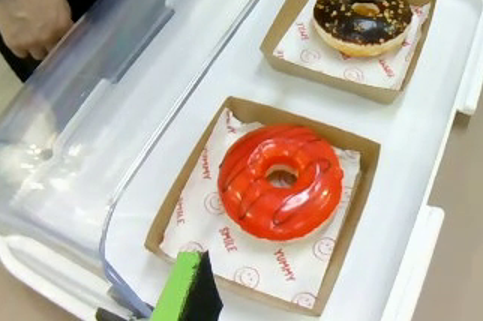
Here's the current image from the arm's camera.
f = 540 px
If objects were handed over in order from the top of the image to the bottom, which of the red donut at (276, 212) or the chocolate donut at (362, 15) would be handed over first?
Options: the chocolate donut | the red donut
the chocolate donut

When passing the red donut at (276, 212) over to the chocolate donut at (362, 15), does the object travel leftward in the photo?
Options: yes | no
no

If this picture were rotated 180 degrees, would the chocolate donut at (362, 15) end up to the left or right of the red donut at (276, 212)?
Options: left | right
left

